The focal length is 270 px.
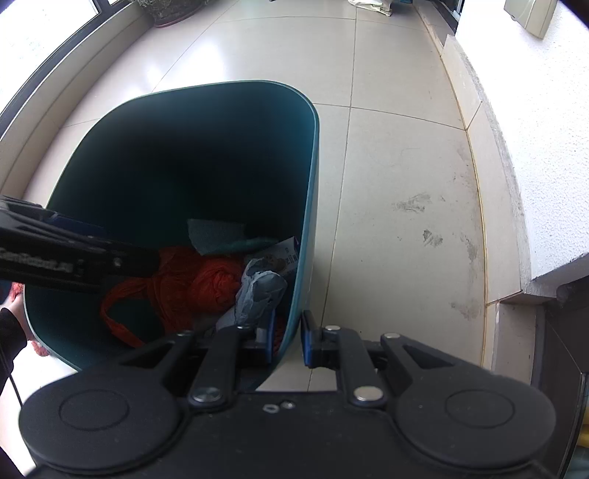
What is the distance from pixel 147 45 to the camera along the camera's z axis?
2.752 feet

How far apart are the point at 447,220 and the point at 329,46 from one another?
61.6cm

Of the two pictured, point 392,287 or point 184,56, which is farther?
point 184,56

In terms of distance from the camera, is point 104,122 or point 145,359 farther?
point 104,122

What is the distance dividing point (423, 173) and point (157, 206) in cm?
45.0

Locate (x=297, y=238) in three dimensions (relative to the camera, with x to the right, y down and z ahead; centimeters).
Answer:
(1.2, -1.2, 36.5)

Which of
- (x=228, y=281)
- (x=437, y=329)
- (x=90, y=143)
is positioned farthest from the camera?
(x=437, y=329)

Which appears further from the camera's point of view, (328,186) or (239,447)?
(328,186)

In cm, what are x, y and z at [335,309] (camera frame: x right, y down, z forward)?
(7.0, 9.0, 39.2)

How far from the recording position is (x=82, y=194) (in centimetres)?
18.4

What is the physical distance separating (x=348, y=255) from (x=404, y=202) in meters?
0.144

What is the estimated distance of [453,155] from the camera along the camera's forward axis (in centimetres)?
47.0

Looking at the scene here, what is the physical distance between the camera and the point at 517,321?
1.020 feet

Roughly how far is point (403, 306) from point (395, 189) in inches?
8.02

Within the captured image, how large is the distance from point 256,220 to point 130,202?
0.161m

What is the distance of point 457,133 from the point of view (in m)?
0.490

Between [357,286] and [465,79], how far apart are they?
0.570m

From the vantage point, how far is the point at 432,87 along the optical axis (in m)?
0.553

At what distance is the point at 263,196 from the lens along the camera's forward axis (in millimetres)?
277

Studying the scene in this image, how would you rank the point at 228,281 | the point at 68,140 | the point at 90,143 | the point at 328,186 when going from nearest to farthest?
1. the point at 90,143
2. the point at 228,281
3. the point at 328,186
4. the point at 68,140

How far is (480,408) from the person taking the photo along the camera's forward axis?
4.4 centimetres

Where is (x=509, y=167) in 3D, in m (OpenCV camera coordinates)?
(0.379, -0.139, 0.340)

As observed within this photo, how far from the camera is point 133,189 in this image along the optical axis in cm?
24.0
